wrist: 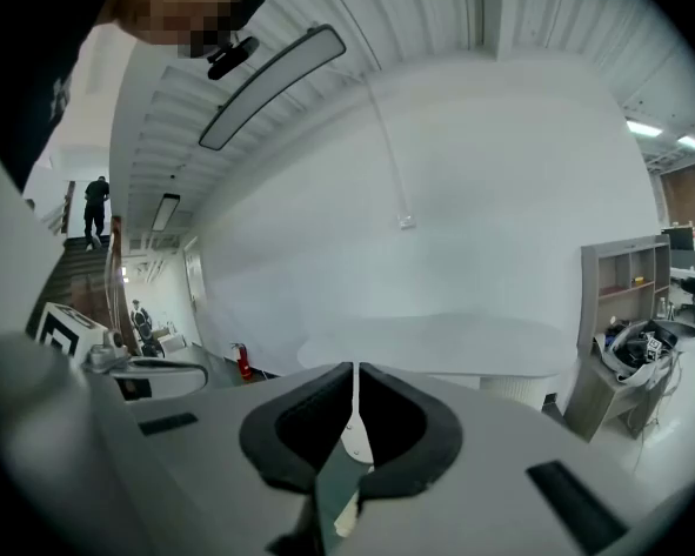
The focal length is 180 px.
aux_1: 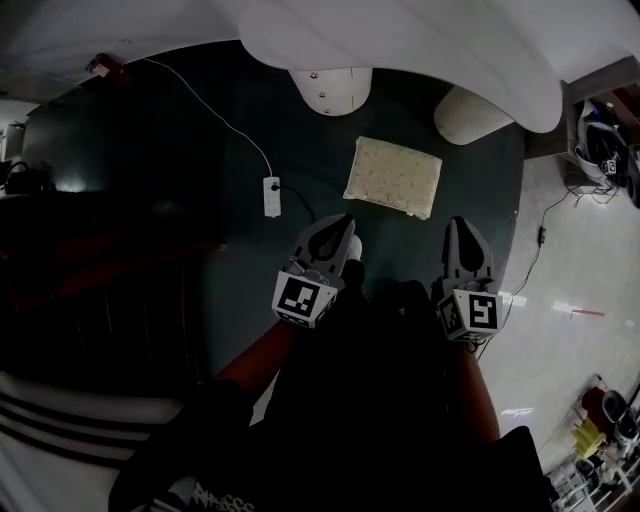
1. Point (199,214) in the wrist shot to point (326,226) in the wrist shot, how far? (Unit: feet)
8.4
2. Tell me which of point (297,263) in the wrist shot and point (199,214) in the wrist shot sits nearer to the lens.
point (297,263) in the wrist shot
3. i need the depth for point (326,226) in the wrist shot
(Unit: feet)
4.0
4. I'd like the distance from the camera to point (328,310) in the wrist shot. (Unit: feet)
4.3
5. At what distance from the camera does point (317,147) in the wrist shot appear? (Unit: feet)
3.8
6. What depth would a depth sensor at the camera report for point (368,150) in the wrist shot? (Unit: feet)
3.2
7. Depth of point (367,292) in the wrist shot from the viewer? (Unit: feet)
3.7
